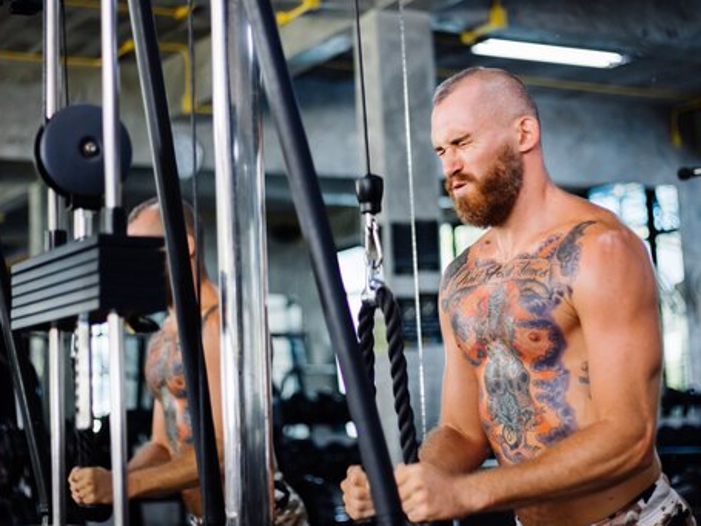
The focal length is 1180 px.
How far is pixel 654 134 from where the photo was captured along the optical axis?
37.6 ft

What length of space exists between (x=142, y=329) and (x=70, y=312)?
1.13m

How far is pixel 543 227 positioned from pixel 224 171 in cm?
139

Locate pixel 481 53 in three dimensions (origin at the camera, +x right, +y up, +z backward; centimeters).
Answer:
(106, 170, -957)

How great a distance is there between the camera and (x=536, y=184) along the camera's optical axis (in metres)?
2.74

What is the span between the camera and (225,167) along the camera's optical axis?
1439mm

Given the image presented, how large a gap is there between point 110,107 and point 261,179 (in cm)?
31

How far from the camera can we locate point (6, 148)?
26.7ft

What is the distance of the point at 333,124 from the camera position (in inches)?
434

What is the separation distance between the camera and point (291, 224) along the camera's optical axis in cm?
1503

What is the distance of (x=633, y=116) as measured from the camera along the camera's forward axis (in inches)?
446

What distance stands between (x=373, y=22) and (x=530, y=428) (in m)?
5.47

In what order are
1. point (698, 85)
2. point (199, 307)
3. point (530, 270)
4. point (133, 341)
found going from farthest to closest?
point (133, 341), point (698, 85), point (530, 270), point (199, 307)

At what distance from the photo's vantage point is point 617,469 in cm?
225

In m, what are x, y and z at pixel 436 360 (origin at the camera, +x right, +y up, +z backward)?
(0.55, -0.61, -7.48)

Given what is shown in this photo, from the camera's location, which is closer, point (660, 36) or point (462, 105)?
point (462, 105)

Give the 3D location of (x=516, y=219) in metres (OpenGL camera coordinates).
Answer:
(0.39, 0.10, -2.73)

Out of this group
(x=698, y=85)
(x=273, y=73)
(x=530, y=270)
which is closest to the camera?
(x=273, y=73)

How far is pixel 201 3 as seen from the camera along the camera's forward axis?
8677 mm

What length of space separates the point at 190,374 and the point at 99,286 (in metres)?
0.30

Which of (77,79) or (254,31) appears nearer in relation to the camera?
(254,31)

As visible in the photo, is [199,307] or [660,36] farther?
[660,36]

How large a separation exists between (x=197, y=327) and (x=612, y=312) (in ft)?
4.10
